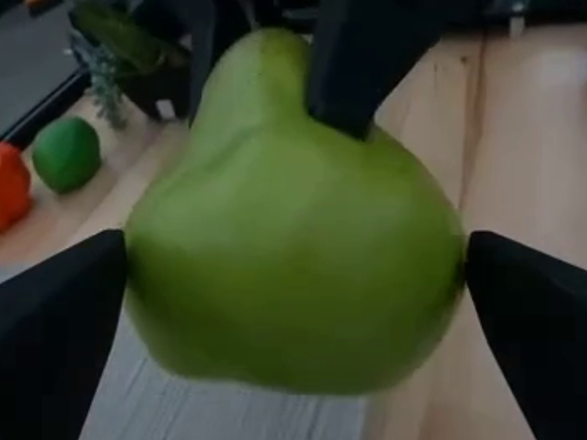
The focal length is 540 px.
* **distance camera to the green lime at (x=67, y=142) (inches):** 16.6
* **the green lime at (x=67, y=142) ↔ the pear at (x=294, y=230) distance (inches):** 14.3
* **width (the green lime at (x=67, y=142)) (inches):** 2.2
